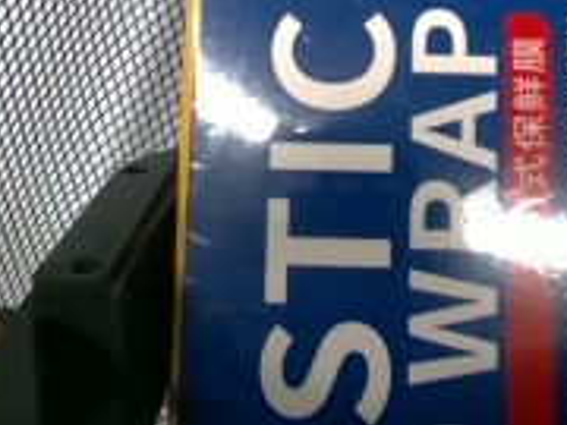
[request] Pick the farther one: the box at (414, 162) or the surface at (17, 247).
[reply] the surface at (17, 247)
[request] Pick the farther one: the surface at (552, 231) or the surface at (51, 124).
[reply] the surface at (51, 124)
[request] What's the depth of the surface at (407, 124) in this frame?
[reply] 0.079 m
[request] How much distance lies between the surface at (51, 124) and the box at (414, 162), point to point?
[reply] 0.162 m
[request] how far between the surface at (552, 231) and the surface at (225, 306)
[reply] 0.039 m
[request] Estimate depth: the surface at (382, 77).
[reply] 0.080 m
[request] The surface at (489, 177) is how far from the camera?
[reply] 0.078 m
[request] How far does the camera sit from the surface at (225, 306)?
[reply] 0.081 m
